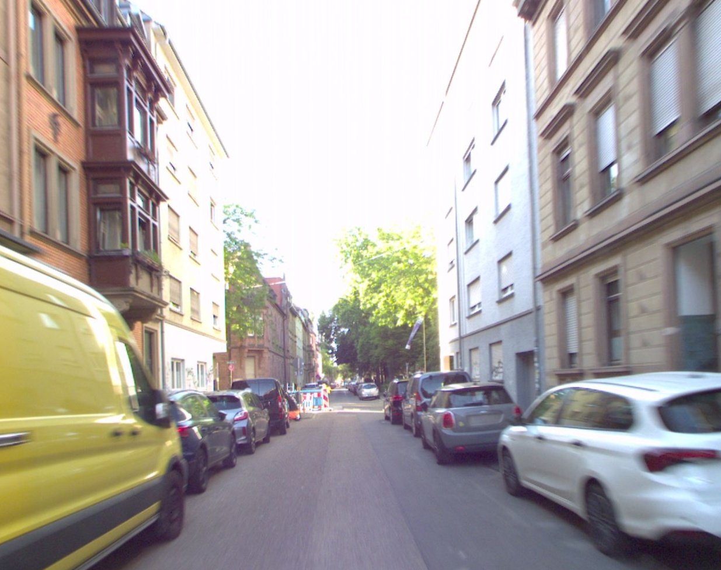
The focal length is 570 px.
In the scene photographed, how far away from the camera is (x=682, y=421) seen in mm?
4330

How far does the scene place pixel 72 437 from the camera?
3526mm

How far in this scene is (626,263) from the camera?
447 inches

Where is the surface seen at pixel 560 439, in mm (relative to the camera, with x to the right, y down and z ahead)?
(2017, 1562, 5649)

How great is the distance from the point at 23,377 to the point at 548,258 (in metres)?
14.2

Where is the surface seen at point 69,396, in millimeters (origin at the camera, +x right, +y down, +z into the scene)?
(-1944, 737, 3623)

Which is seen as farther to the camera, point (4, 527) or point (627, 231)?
point (627, 231)

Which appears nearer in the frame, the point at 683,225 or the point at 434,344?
the point at 683,225

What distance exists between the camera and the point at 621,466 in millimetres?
4526

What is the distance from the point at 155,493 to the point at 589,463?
3957mm

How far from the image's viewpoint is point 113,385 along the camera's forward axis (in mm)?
4438

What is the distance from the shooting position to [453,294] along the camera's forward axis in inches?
1107

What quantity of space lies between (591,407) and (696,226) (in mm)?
5218

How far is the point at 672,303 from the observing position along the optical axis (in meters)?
9.86

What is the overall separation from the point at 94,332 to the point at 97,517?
137 centimetres

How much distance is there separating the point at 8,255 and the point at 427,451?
32.4 ft

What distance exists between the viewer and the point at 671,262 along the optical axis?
392 inches

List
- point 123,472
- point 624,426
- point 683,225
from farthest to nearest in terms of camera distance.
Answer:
point 683,225 > point 624,426 > point 123,472

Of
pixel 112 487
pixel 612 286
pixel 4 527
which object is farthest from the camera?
pixel 612 286

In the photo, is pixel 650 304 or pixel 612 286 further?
pixel 612 286

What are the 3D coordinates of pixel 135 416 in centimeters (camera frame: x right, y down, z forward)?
(-199, 115, 477)

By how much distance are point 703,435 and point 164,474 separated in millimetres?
4659

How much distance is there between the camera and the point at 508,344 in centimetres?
1886
